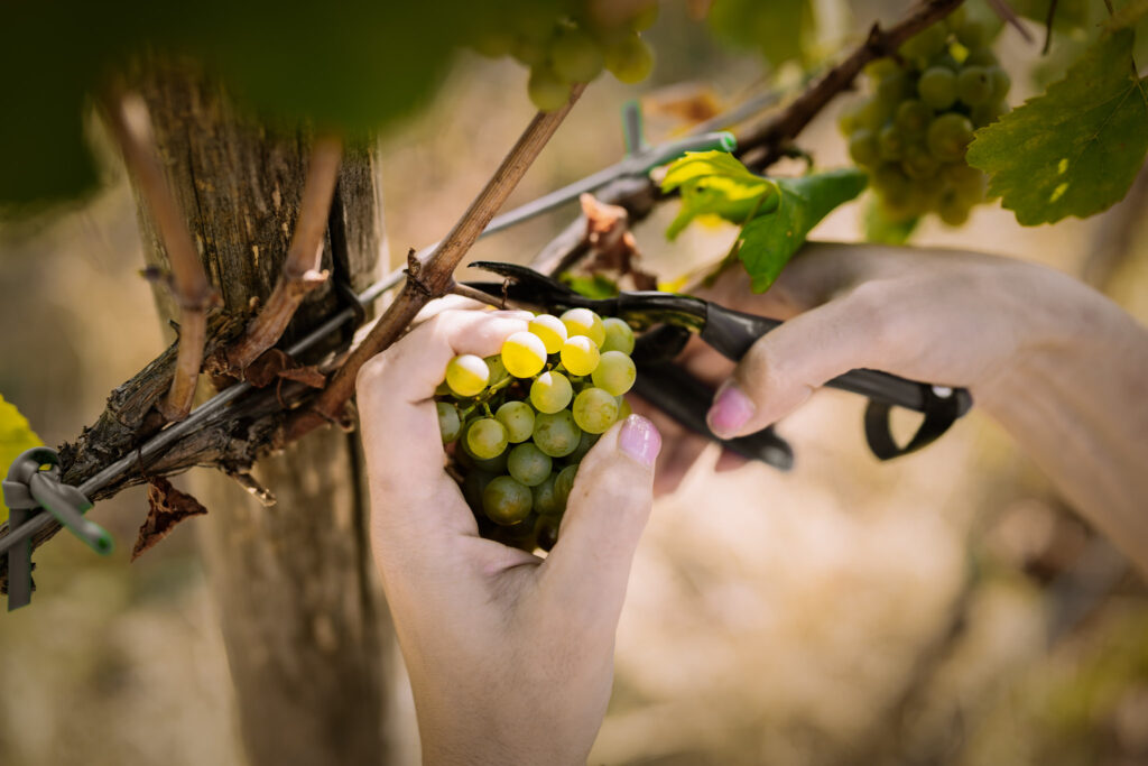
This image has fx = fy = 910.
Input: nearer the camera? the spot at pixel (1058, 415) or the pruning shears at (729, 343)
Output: The nearer one is the pruning shears at (729, 343).
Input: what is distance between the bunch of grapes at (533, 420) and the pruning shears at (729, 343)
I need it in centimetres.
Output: Looks like 8.0 cm.
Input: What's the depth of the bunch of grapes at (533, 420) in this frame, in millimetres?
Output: I'd estimate 275 mm.
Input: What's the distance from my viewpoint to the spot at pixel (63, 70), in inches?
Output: 6.0 in, roughly.
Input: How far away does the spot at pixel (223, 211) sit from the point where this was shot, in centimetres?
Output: Roughly 26.0 cm from the viewpoint.
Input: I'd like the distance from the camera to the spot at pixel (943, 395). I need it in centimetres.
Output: It's about 36.1 cm away.
